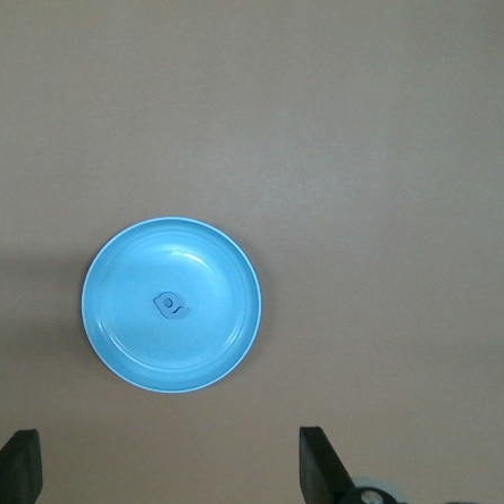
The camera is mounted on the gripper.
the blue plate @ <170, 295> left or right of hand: left
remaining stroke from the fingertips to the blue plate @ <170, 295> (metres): 0.334
